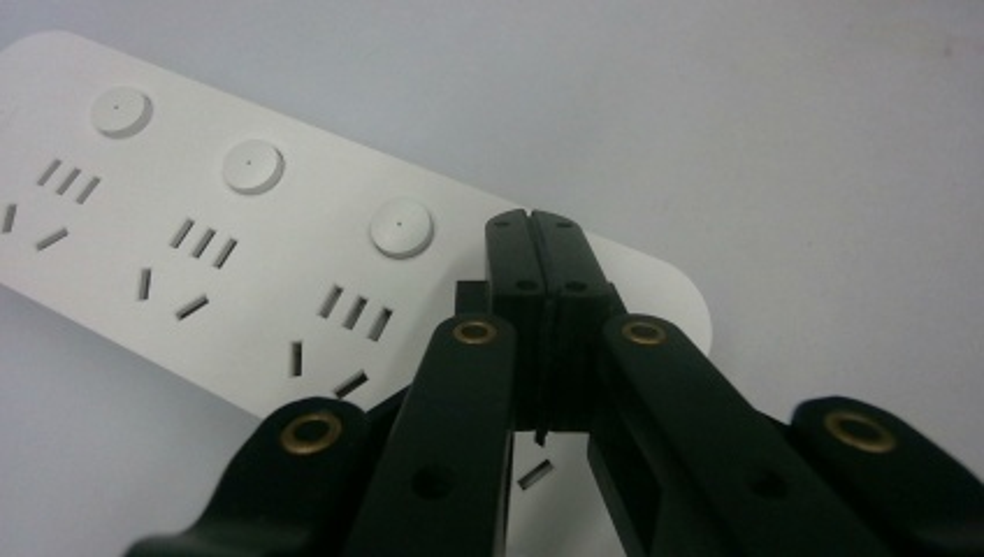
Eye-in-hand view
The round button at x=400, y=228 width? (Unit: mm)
I'd put it at 14 mm.
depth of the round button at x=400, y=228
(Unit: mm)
118 mm from the camera.
